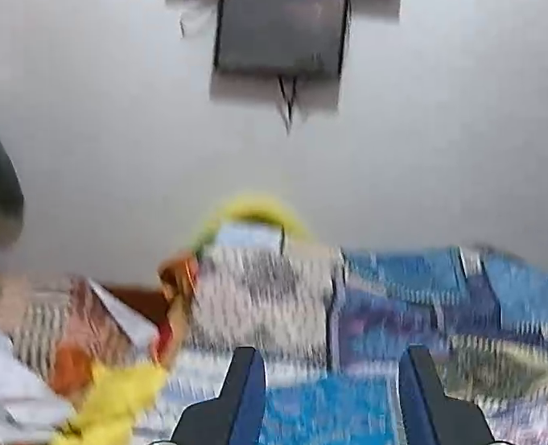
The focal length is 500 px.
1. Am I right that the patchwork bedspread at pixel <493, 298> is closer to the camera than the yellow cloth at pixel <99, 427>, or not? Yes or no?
no
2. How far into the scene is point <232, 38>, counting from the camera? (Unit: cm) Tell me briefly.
The camera sees point <232, 38> at a depth of 142.2 centimeters.
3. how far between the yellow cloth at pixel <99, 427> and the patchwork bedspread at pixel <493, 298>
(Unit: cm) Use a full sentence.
The real-world distance between the yellow cloth at pixel <99, 427> and the patchwork bedspread at pixel <493, 298> is approximately 72.5 centimeters.
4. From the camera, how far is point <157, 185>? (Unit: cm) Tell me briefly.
Measured from the camera, point <157, 185> is 162.1 centimeters away.
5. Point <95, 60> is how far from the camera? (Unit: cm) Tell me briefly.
Point <95, 60> appears at a camera distance of 150.7 centimeters.
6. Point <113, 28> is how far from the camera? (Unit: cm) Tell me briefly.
The distance between the lens and point <113, 28> is 147.9 centimeters.
